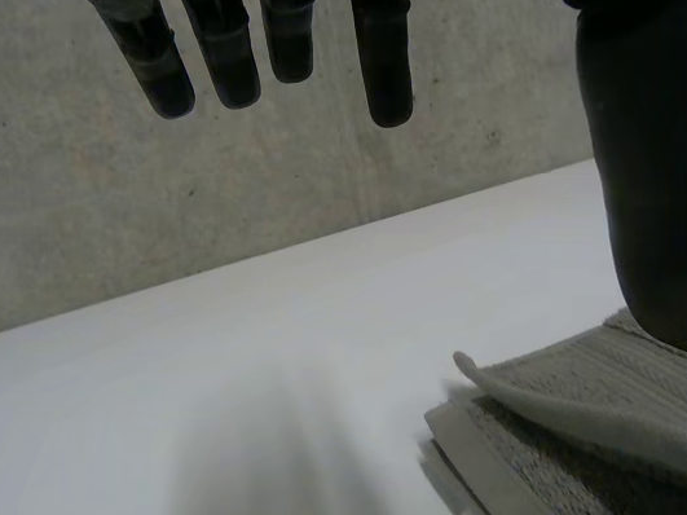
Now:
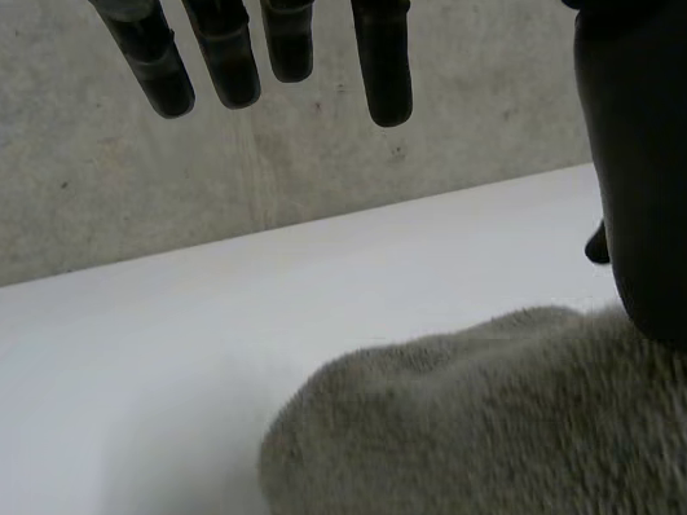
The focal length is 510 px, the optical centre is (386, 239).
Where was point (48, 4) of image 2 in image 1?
out of view
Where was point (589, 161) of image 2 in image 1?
out of view
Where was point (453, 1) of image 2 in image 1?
out of view
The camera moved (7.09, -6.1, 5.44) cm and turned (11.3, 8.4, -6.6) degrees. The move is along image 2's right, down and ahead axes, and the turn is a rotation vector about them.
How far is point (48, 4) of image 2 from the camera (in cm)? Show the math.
Same point in image 1: out of view, so can't triangulate
Depth by eye ~ 51.6 cm
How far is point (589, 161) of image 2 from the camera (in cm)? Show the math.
Same point in image 1: out of view, so can't triangulate
Depth by eye ~ 91.1 cm
